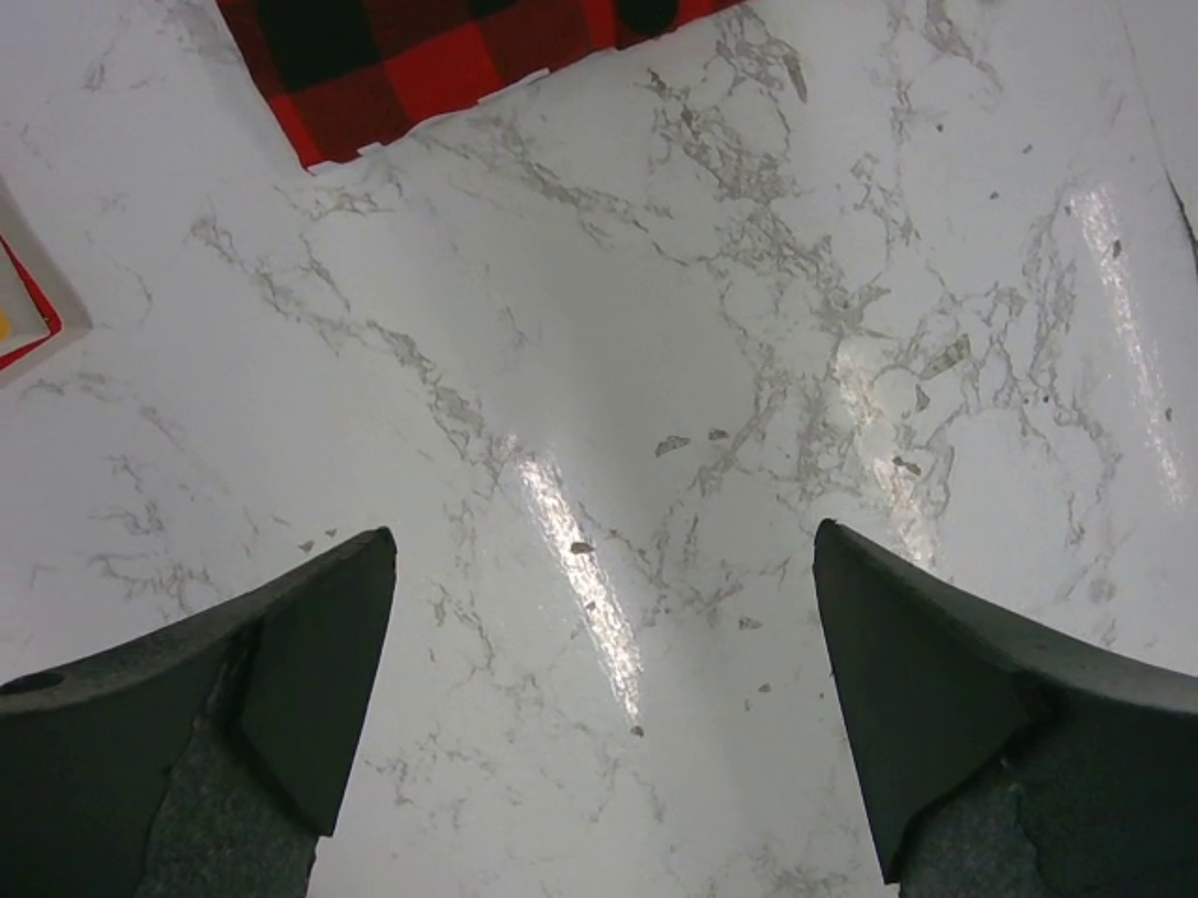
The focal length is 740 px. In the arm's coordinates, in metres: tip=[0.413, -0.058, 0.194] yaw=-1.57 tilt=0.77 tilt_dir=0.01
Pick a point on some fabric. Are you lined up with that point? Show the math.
Fabric: pixel (350, 73)
Spot straight below the gripper: (613, 450)
Offset right in the image ≈ -0.098 m
Offset up in the image ≈ 0.149 m
Image right, in the arm's axes = (cos(yaw), sin(yaw)) = (cos(-1.57), sin(-1.57)) = (0.001, -1.000)
Image up, in the arm's axes = (-sin(yaw), cos(yaw)) = (1.000, 0.001)
Move = offset right × image right + offset up × image up = -0.098 × (0.001, -1.000) + 0.149 × (1.000, 0.001) = (0.149, 0.098) m
New position = tip + move = (0.413, -0.058) + (0.149, 0.098) = (0.562, 0.040) m
Length of the move = √(0.149² + 0.098²) = 0.178 m
Lined up (within 0.02 m)? 0.178 ≥ 0.02, so no
